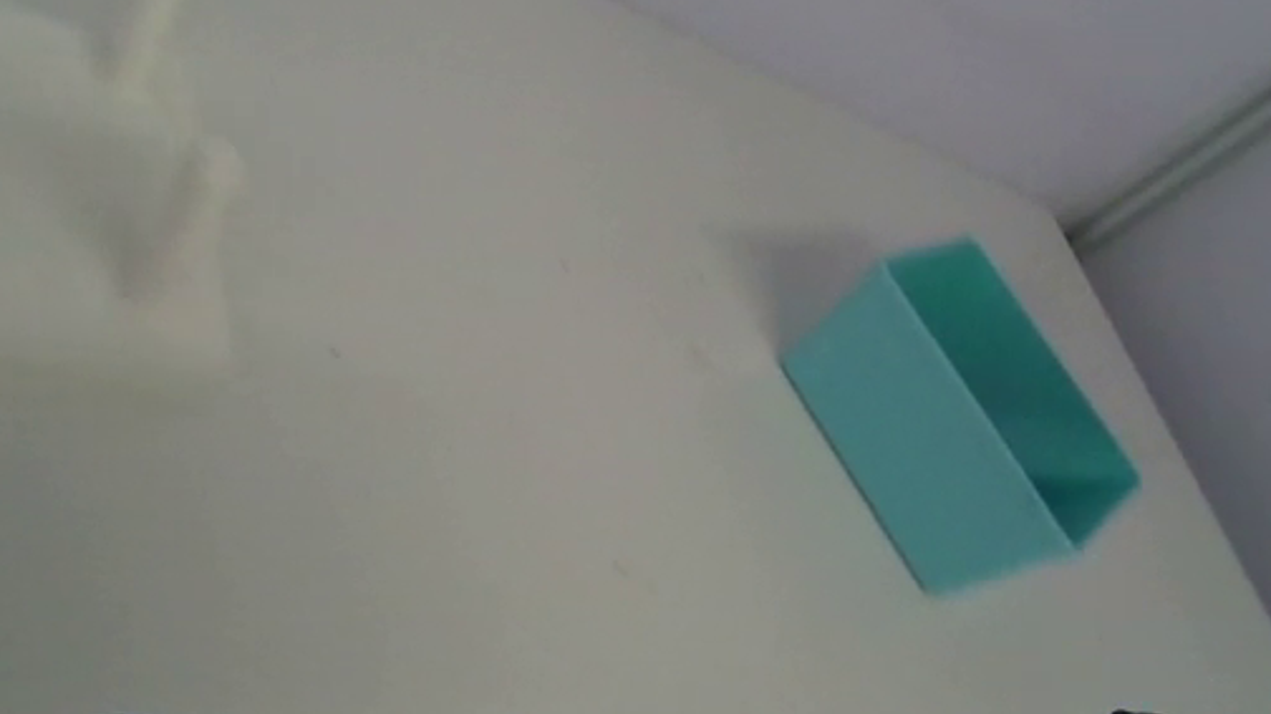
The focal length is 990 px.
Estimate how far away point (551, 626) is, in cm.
30.6
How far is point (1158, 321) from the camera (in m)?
0.776
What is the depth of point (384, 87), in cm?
38.7
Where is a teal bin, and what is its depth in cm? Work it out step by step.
Location: (967, 437)
Edges: (863, 280), (1049, 559)
Span in the image = √((1049 - 863)² + (559 - 280)²) = 335 px
Physical span ≈ 13.5 cm
Depth = focal length · physical span / span in the image = 990 · 13.5 / 335 = 39.9 cm
